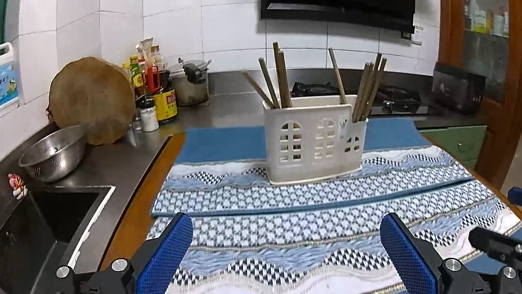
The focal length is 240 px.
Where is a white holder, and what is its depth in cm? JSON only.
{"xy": [314, 141], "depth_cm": 40.4}
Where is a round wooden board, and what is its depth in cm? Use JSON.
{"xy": [92, 93], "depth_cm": 54.4}
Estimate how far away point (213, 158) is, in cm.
51.4
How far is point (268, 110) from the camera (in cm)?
37.0
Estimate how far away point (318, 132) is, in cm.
40.1
